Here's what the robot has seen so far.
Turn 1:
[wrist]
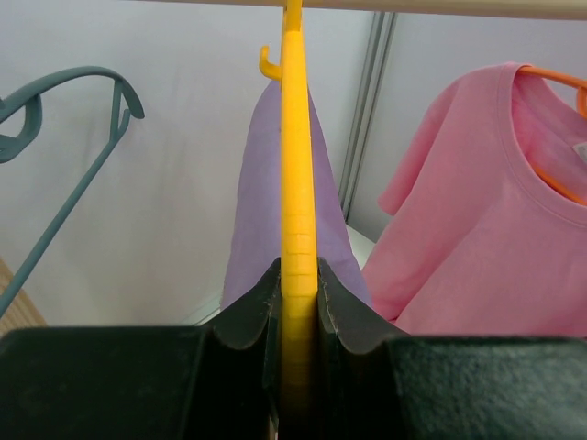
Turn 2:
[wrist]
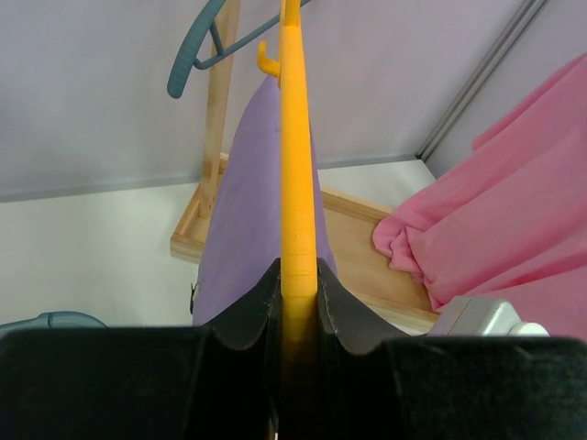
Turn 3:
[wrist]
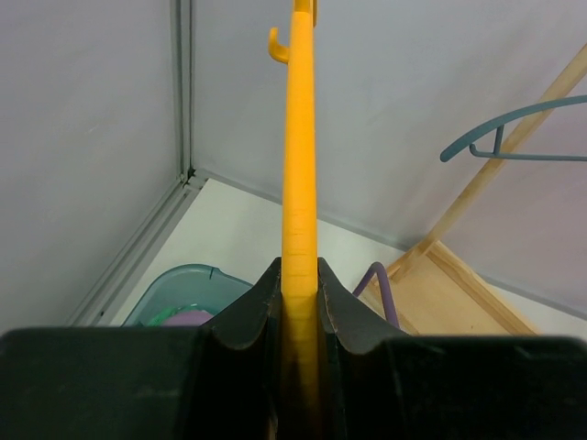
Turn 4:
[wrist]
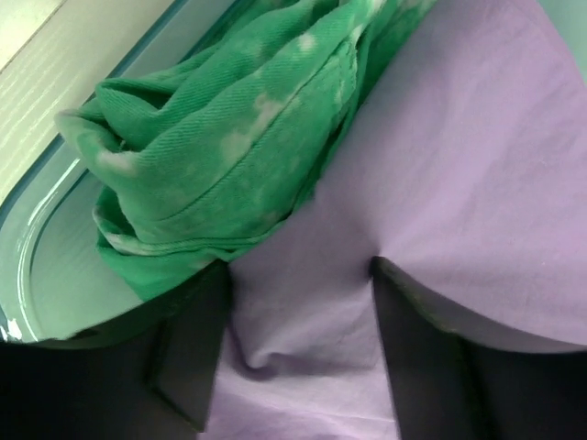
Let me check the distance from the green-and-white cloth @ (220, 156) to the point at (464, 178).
107 millimeters
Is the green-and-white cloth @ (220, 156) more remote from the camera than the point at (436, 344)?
yes
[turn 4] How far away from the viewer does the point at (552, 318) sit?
187 millimeters
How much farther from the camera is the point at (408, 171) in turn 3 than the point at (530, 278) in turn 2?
237 millimeters
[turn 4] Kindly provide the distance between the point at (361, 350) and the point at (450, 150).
92 millimeters
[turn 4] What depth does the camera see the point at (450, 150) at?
147 millimeters
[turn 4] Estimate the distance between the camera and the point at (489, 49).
142 millimeters
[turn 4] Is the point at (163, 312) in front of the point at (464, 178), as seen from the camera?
yes
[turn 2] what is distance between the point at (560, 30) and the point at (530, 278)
543 millimeters
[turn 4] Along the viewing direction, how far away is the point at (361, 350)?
152 millimeters
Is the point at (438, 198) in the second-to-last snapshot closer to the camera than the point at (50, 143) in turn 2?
no
